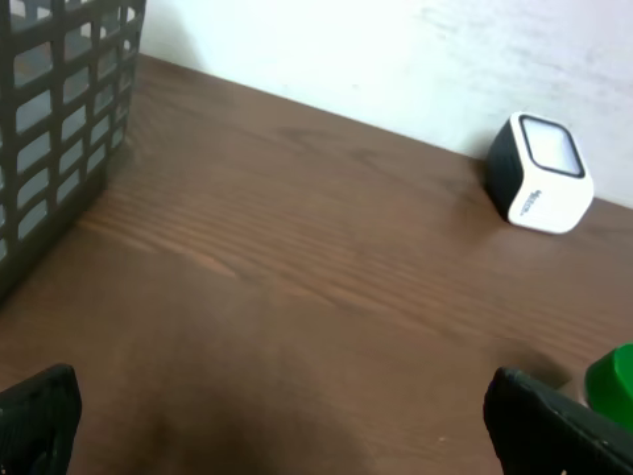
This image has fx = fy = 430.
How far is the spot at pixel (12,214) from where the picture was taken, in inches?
7.6

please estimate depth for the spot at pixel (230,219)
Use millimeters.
353

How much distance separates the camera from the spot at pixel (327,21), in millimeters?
512

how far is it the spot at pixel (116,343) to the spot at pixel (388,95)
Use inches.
17.9

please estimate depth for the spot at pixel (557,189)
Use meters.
0.466

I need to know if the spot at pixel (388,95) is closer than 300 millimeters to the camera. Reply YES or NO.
NO

